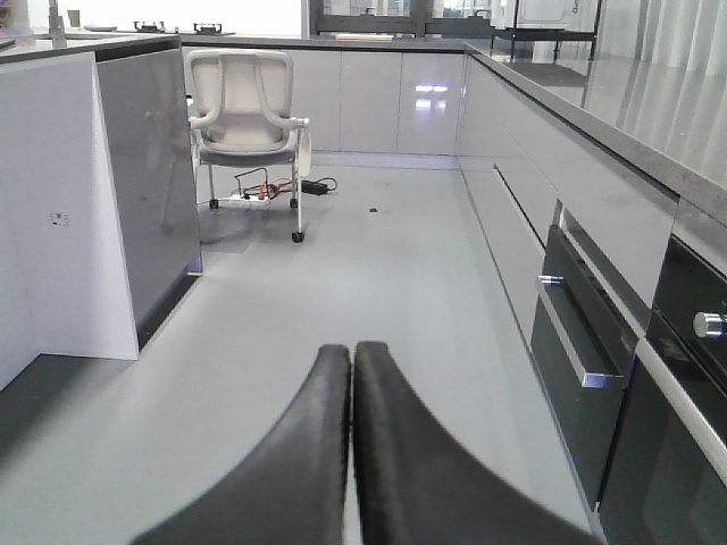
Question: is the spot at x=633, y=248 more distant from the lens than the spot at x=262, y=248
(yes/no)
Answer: No

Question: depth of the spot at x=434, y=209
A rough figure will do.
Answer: 3.2 m

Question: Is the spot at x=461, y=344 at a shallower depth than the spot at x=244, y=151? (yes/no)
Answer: Yes

